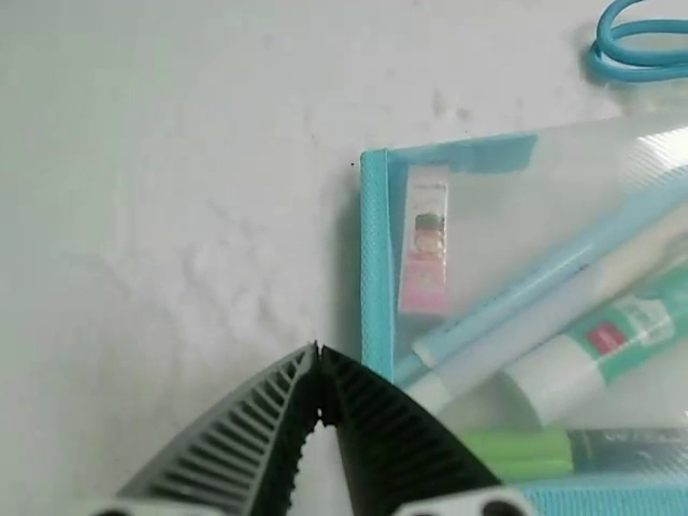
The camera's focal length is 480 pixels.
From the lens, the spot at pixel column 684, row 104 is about 0.170 m away.
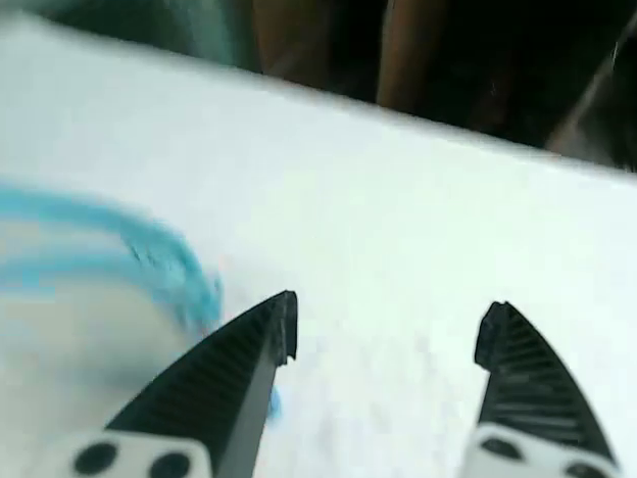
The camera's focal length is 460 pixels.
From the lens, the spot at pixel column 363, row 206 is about 0.399 m away.
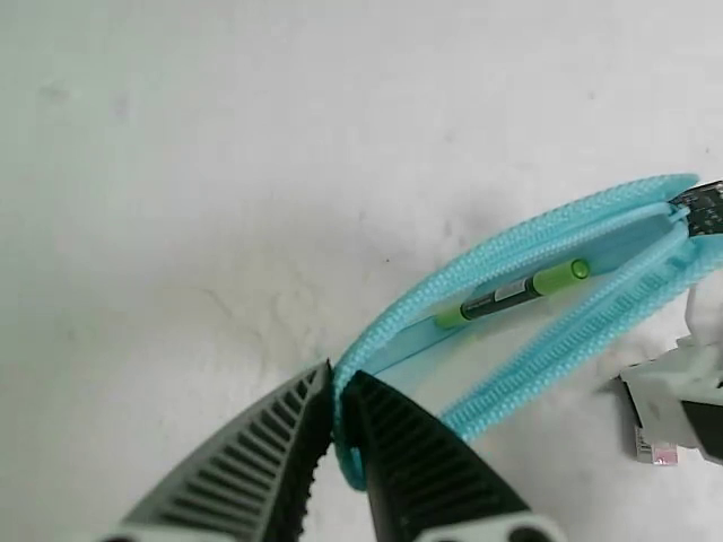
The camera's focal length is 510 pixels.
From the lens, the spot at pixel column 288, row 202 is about 0.341 m away.
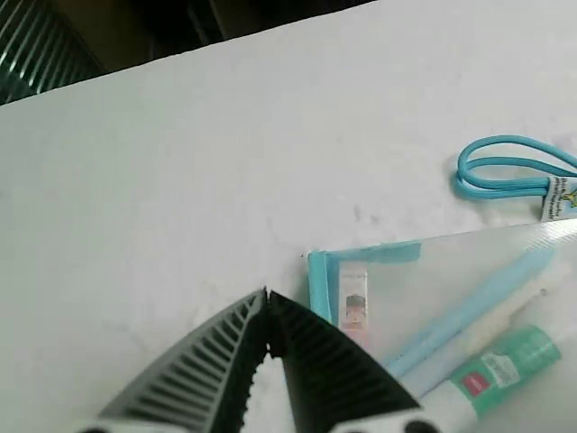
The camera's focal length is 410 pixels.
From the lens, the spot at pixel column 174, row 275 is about 0.257 m away.
